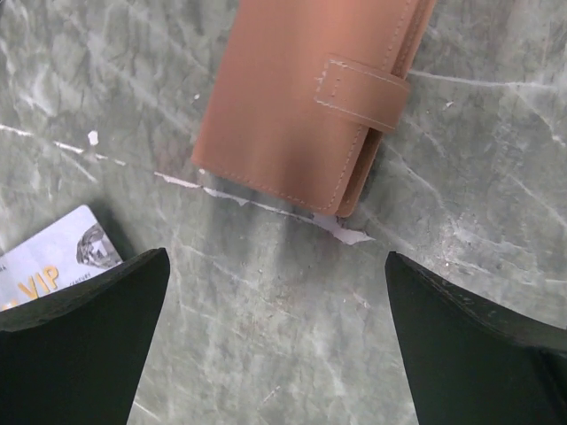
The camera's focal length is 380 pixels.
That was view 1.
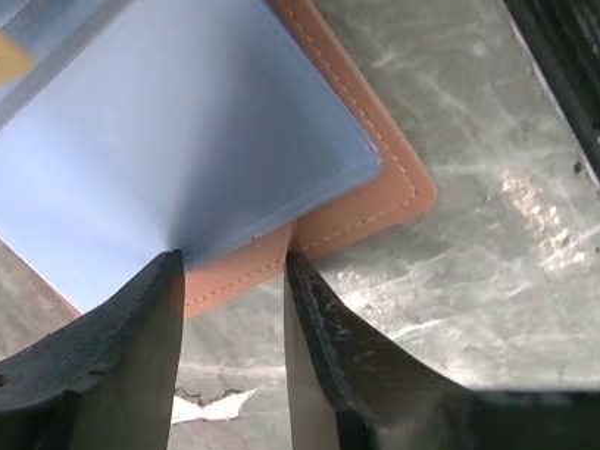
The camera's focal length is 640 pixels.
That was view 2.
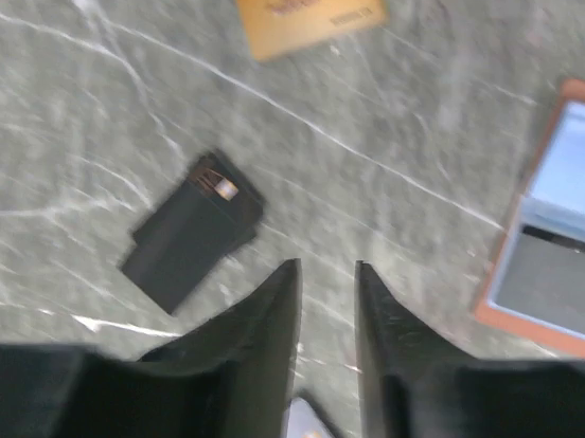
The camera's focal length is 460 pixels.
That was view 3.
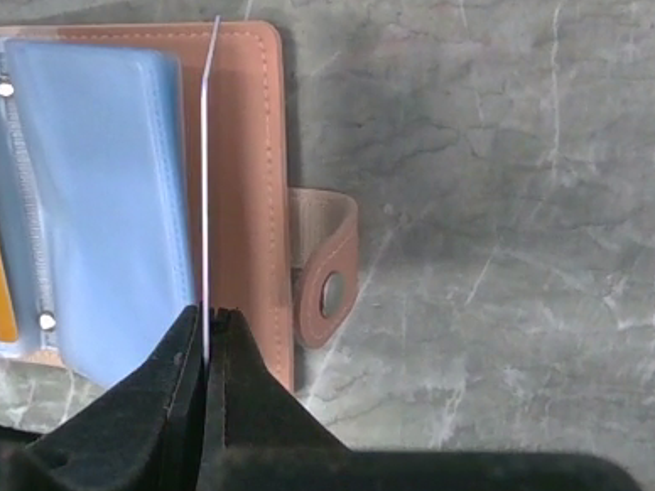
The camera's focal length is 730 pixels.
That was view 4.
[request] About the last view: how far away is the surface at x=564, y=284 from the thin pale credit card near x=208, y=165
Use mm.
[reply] The distance separating the thin pale credit card near x=208, y=165 and the surface at x=564, y=284 is roughly 89 mm.
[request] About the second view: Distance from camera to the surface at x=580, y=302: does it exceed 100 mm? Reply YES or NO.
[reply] YES
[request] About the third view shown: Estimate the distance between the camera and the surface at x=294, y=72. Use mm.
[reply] Looking through the camera, the surface at x=294, y=72 is about 299 mm away.
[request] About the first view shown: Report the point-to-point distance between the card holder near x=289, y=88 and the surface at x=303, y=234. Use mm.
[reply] The card holder near x=289, y=88 and the surface at x=303, y=234 are 71 mm apart.
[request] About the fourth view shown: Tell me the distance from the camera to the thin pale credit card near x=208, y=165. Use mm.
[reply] From the lens, the thin pale credit card near x=208, y=165 is about 179 mm away.
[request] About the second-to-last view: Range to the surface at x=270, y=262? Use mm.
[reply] The z-distance from the camera to the surface at x=270, y=262 is 321 mm.
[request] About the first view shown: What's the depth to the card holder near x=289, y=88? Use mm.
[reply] The distance between the lens and the card holder near x=289, y=88 is 161 mm.
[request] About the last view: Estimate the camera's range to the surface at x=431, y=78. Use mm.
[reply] The surface at x=431, y=78 is at a depth of 166 mm.
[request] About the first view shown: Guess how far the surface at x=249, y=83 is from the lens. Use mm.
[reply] In camera coordinates, the surface at x=249, y=83 has a depth of 162 mm.
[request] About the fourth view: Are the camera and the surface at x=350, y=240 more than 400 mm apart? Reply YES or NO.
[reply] NO
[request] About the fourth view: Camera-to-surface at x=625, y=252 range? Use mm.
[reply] The z-distance from the camera to the surface at x=625, y=252 is 171 mm.
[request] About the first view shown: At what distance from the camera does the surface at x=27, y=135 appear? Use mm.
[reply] From the lens, the surface at x=27, y=135 is about 206 mm away.
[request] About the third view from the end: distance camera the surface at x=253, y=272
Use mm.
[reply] From the lens, the surface at x=253, y=272 is about 155 mm away.
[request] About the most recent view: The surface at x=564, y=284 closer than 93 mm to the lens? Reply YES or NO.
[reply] NO
